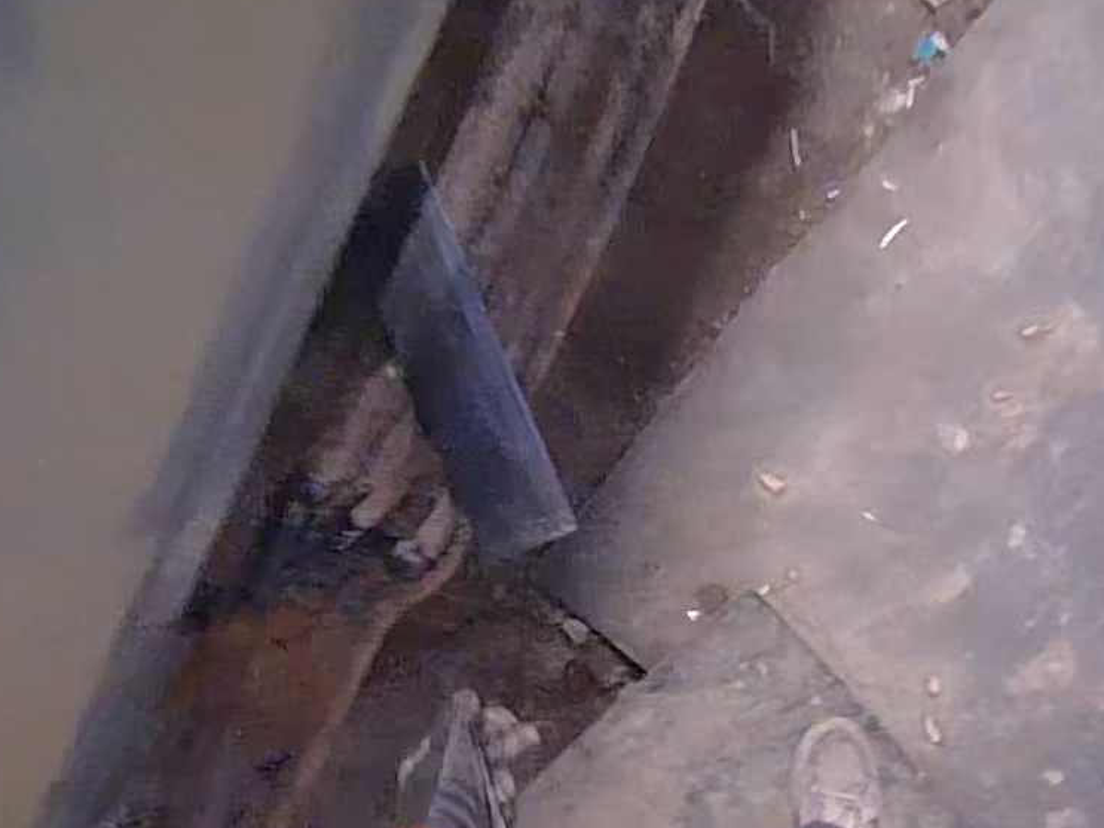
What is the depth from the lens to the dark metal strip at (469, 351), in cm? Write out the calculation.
Edges: (412, 168), (569, 536)
Physical span across the view ≈ 35.7 cm
Apparent span = √((569 - 412)² + (536 - 168)²) = 400 px
Focal length ≈ 860 px
Depth = focal length · physical span / apparent span = 860 · 35.7 / 400 = 76.8 cm
